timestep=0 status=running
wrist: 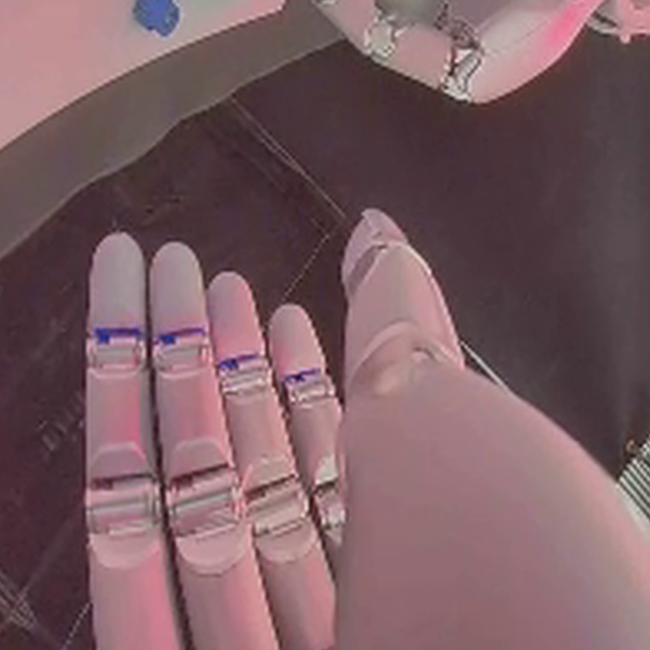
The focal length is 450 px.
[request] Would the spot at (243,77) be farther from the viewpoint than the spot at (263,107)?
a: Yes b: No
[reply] b
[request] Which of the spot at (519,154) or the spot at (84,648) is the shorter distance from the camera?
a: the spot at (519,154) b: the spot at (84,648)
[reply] b
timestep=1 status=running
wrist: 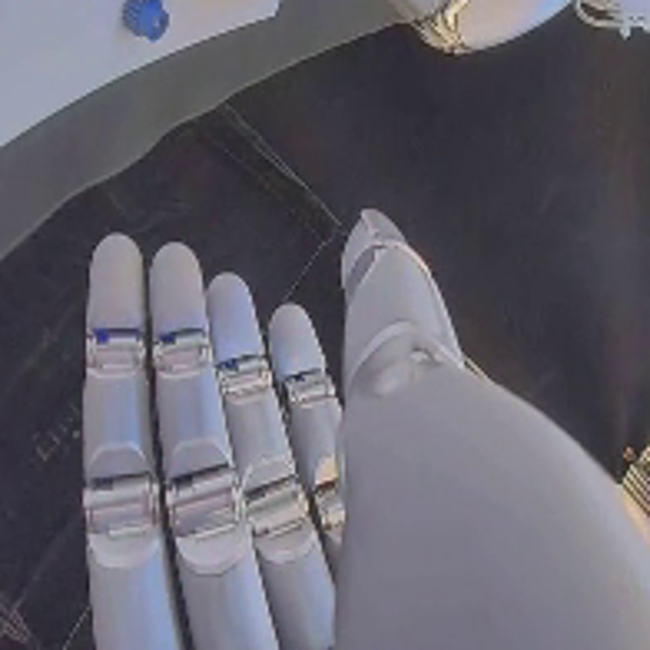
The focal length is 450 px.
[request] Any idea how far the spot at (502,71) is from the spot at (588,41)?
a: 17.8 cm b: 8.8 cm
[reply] a
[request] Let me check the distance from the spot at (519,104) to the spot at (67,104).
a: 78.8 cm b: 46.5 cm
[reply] a
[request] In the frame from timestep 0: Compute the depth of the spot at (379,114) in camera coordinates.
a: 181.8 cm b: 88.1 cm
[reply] b
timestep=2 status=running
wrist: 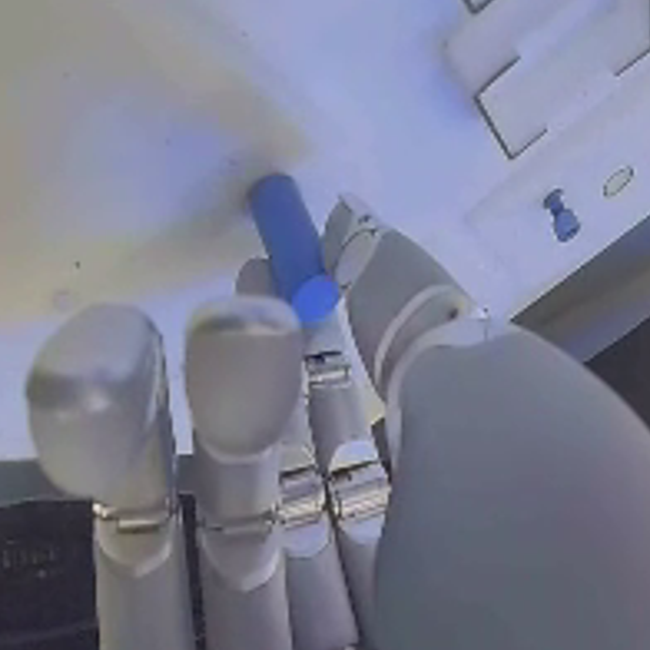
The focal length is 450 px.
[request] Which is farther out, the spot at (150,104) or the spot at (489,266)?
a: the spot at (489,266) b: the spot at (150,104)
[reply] a
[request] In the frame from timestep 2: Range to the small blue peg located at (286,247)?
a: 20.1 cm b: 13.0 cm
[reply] b
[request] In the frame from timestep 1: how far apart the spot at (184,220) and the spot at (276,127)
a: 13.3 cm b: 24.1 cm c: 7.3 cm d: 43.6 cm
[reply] b
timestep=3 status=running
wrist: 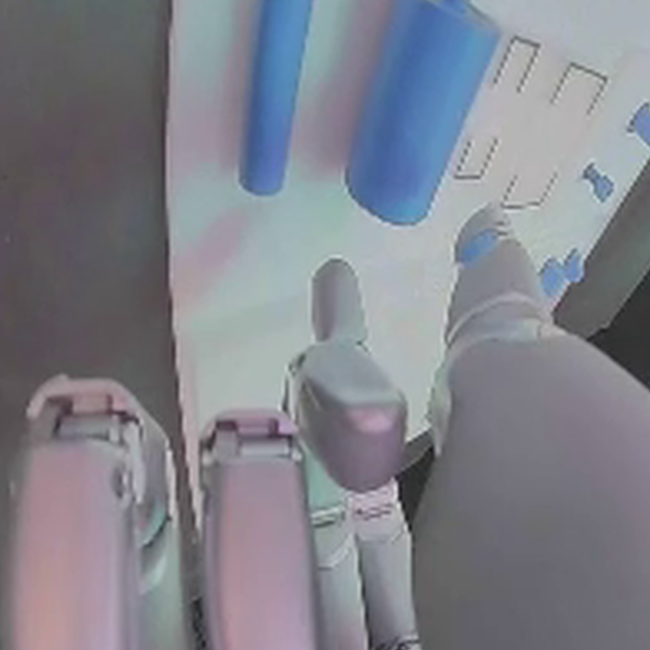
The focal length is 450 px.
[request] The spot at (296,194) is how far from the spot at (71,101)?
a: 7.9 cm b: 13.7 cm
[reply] a
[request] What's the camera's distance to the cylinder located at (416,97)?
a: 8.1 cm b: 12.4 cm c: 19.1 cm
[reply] b
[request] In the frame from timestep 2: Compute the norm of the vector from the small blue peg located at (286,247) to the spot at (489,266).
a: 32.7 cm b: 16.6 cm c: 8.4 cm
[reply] b
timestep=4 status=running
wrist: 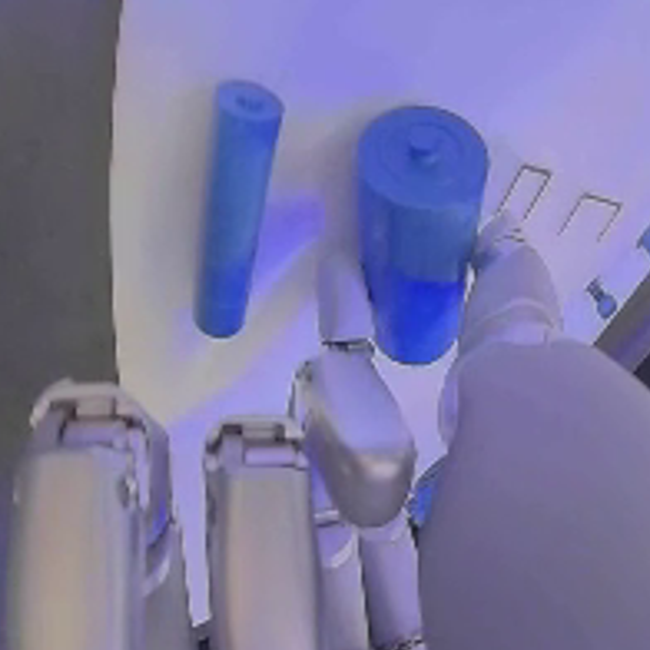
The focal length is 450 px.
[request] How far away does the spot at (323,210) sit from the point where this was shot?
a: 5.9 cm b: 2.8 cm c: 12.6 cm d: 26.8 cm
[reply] c
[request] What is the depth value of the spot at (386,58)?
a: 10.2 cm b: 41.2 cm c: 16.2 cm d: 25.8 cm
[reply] a
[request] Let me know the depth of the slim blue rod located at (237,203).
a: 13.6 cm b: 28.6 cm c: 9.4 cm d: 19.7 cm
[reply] c
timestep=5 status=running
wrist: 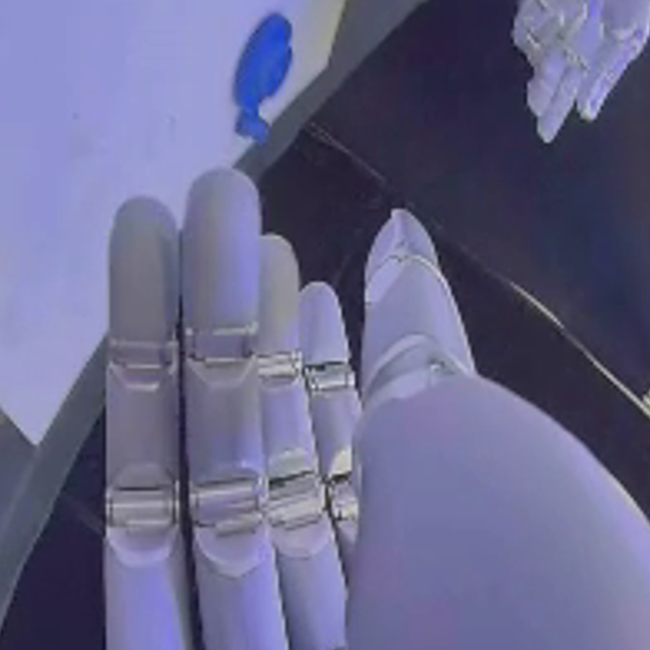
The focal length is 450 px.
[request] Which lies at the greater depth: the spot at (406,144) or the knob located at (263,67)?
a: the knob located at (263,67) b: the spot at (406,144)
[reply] b
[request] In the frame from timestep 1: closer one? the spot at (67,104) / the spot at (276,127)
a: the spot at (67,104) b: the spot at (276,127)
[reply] a
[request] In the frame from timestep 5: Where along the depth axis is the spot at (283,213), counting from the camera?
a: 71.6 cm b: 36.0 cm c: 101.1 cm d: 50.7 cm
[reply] c
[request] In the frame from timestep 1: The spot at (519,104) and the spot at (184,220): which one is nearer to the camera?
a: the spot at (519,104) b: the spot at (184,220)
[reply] a
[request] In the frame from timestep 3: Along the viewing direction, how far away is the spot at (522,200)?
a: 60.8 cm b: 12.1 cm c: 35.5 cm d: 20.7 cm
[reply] d
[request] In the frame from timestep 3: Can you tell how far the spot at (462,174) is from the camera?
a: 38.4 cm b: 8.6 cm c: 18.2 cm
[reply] c
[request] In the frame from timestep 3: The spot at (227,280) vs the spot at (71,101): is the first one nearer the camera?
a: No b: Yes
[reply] a
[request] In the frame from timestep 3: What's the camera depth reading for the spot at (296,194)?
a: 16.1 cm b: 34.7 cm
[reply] a
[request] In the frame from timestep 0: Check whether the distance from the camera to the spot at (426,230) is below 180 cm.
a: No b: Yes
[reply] b
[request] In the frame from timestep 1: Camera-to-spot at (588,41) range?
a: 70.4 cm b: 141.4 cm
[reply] a
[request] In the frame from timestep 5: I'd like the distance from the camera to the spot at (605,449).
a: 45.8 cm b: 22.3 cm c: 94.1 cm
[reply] c
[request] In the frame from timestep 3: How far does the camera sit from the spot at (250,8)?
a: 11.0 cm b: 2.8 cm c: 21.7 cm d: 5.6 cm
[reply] a
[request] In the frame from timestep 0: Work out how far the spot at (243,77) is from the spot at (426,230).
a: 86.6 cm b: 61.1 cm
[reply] b
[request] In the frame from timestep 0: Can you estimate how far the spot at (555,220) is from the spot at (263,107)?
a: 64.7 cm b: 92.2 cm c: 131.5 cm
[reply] a
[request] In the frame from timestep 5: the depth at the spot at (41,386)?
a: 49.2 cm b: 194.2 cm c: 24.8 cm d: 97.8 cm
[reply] c
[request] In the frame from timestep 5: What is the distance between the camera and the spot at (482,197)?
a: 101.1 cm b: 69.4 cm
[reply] a
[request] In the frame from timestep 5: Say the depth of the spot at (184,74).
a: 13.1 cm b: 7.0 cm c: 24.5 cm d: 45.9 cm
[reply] c
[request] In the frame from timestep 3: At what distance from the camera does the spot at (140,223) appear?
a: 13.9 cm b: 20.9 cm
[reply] a
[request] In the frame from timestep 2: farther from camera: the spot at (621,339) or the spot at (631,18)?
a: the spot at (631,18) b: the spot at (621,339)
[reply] b
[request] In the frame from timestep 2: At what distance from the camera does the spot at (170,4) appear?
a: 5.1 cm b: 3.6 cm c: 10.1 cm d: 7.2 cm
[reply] c
